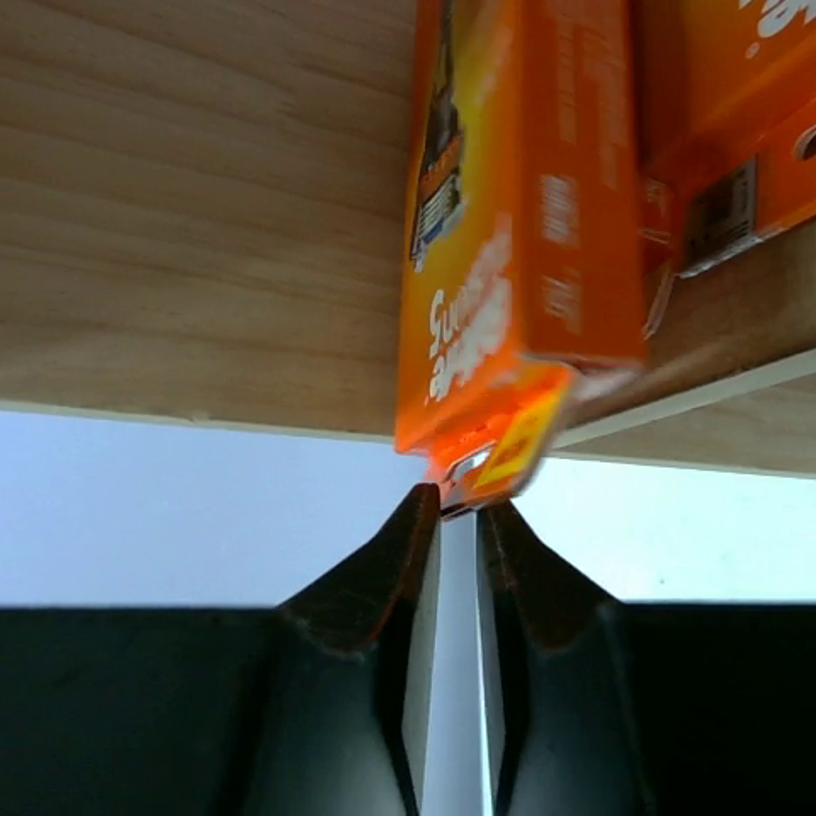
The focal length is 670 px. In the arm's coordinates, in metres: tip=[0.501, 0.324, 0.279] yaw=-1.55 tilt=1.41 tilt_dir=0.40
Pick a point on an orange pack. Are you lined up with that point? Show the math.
Orange pack: at (522, 315)
Going straight down, the gripper lands at: (453, 490)
Error right in the image ≈ 0.040 m
Error up in the image ≈ 0.025 m
Image right, in the arm's axes = (cos(yaw), sin(yaw)) = (cos(-1.55), sin(-1.55)) = (0.021, -1.000)
Image up, in the arm's axes = (-sin(yaw), cos(yaw)) = (1.000, 0.021)
Move = error right * image right + error up * image up = 0.040 * (0.021, -1.000) + 0.025 * (1.000, 0.021) = (0.026, -0.039) m
Target = tip + move = (0.501, 0.324) + (0.026, -0.039) = (0.527, 0.285) m
Length of the move = sqrt(0.026^2 + (-0.039)^2) = 0.047 m
Lined up (within 0.02 m)? 0.047 >= 0.02, so no
